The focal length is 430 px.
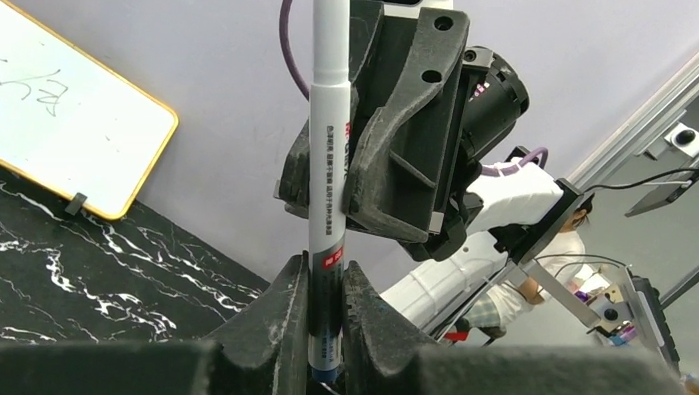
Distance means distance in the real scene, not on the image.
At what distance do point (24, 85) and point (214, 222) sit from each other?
0.333 m

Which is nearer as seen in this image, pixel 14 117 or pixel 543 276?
pixel 14 117

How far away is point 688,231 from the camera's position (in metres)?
2.615

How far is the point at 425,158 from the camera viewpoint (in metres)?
0.181

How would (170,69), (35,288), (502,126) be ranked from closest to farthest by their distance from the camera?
1. (502,126)
2. (35,288)
3. (170,69)

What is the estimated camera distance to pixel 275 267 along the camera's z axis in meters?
0.792

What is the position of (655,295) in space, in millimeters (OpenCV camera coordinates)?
(449, 144, 641)

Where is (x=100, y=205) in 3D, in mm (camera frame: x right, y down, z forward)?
(-327, 10, 551)

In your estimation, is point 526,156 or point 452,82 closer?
point 452,82

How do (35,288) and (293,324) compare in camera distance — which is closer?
(293,324)

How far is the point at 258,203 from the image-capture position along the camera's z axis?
29.45 inches

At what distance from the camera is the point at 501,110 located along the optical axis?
0.904 ft

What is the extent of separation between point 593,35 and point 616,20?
0.040 meters

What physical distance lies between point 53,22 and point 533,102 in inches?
29.95

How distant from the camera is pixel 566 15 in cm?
70.1

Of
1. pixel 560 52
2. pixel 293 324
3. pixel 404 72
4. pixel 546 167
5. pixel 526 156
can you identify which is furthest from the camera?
pixel 546 167

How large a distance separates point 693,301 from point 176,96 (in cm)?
290.1

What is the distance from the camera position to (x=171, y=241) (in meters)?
0.654

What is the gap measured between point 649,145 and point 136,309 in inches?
32.86

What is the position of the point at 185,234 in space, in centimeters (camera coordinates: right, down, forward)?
(-26.9, 6.1, 69.5)

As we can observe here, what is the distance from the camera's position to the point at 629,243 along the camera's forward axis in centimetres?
281.0

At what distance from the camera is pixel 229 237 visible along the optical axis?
75.0 centimetres

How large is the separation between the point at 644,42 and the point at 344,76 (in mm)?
810
